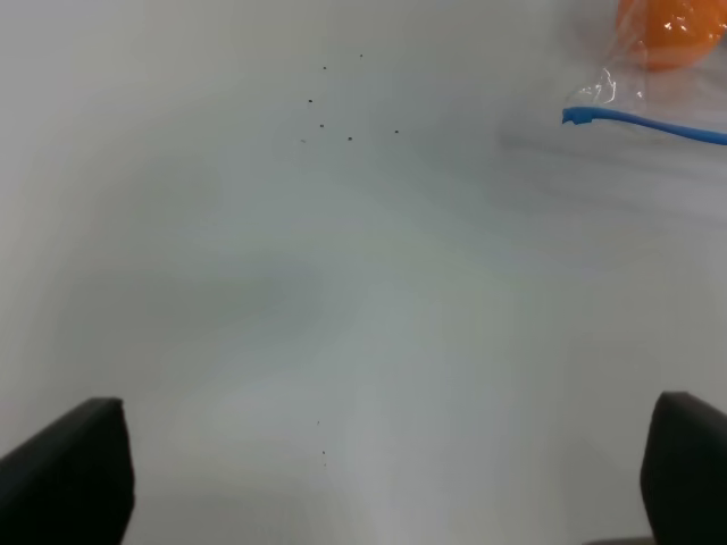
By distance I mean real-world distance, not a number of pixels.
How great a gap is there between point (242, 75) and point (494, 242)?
0.230m

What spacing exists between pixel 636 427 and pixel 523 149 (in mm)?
188

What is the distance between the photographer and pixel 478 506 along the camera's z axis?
29.3cm

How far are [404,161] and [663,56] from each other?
16.5 centimetres

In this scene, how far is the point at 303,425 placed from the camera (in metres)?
0.321

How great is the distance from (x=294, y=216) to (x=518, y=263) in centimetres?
13.1

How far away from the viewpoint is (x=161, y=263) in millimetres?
388

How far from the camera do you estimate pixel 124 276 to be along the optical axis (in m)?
0.383

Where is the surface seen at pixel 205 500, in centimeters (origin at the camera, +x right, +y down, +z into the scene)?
(-6.8, 10.0, 30.1)

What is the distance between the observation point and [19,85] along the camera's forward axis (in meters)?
0.502

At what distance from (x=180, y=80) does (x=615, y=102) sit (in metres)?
0.298

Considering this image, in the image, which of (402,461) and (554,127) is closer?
(402,461)

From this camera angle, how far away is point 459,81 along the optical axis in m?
0.476

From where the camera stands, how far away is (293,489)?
302mm

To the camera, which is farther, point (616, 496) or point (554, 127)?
point (554, 127)

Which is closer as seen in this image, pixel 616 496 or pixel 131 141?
pixel 616 496

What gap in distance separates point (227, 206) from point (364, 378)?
145mm

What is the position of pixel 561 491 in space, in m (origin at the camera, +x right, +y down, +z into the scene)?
(0.085, 0.095, 0.296)

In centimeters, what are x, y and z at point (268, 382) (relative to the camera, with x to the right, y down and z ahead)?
(-4.5, 5.5, 33.6)

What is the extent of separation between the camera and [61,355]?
0.353m

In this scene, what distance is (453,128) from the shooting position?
0.445 metres
